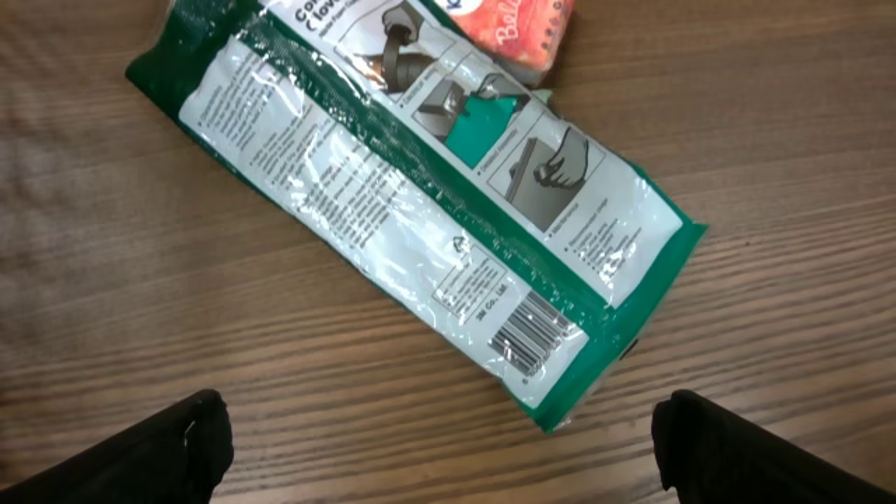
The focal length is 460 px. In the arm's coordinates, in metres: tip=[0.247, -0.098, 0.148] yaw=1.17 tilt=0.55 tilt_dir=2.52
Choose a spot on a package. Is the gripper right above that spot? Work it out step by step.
Package: pixel (518, 235)
Going straight down, the gripper lands at: (409, 334)
Gap right in the image ≈ 0.050 m
Gap up in the image ≈ 0.053 m
Image right, in the arm's axes = (cos(yaw), sin(yaw)) = (cos(1.17), sin(1.17)) = (0.390, 0.921)
Image up, in the arm's axes = (-sin(yaw), cos(yaw)) = (-0.921, 0.390)
Move = gap right × image right + gap up × image up = 0.050 × (0.390, 0.921) + 0.053 × (-0.921, 0.390) = (-0.029, 0.067) m
New position = tip + move = (0.247, -0.098) + (-0.029, 0.067) = (0.218, -0.031) m
Distance to move = √((-0.029)² + 0.067²) = 0.073 m
Lined up (within 0.02 m)? 0.073 ≥ 0.02, so no
